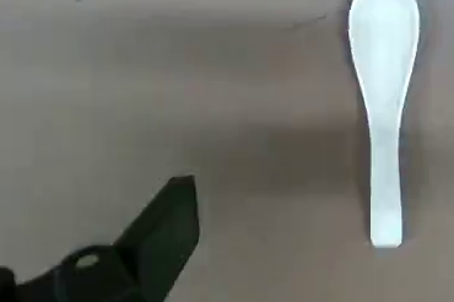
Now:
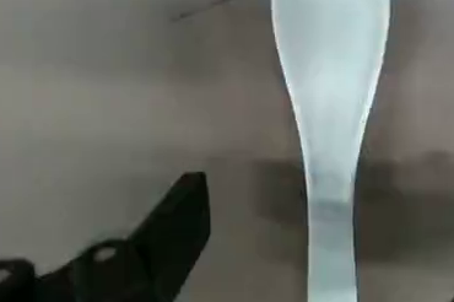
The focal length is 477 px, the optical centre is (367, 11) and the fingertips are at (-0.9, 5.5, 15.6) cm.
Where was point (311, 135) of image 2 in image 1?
[372, 109]
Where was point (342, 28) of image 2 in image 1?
[392, 40]
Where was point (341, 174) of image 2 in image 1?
[391, 130]
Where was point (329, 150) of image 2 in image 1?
[383, 115]
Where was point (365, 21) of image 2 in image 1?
[406, 38]
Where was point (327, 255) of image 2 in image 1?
[382, 181]
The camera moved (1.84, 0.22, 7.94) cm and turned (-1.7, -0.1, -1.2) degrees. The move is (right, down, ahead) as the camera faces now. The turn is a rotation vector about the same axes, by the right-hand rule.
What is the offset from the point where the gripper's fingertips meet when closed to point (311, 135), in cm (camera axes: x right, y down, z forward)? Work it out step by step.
Match in image 1: (372, 109)
Lens distortion: small
With the camera's turn undone = (372, 109) rotated by (1.7, 0.1, 1.2) degrees = (371, 94)
Disparity in x = 371 − 311 = 60 px
Pixels from centre = 371 − 367 = 4 px
Depth = (focal length × move right − pixels from centre × move ahead) / disparity = (477 × 1.84 − 4 × 7.94) / 60 = (877.68 − 31.76) / 60 = 845.92 / 60 = 14.1 cm
Right of the camera = (x − centre x) × depth / focal length = (311 − 367) × 14.1 / 477 = -1.7 cm
Down from the camera = (y − centre y) × depth / focal length = (135 − 11) × 14.1 / 477 = 3.7 cm
From the fingertips = (right, down, depth) − fingertips = (-1.7, 3.7, 14.1) − (-0.9, 5.5, 15.6) = (-0.8, -1.8, -1.5) cm
Between the fingers? no
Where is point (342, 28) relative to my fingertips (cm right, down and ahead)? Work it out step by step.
Match in image 1: (392, 40)
Lens distortion: small
With the camera's turn undone = (392, 40) rotated by (1.7, 0.1, 1.2) degrees = (392, 26)
Disparity in x = 392 − 342 = 50 px
Pixels from centre = 392 − 367 = 25 px
Depth = (focal length × move right − pixels from centre × move ahead) / disparity = (477 × 1.84 − 25 × 7.94) / 50 = (877.68 − 198.5) / 50 = 679.18 / 50 = 13.6 cm
Right of the camera = (x − centre x) × depth / focal length = (342 − 367) × 13.6 / 477 = -0.7 cm
Down from the camera = (y − centre y) × depth / focal length = (28 − 11) × 13.6 / 477 = 0.5 cm
From the fingertips = (right, down, depth) − fingertips = (-0.7, 0.5, 13.6) − (-0.9, 5.5, 15.6) = (0.2, -5.0, -2.0) cm
Between the fingers? no
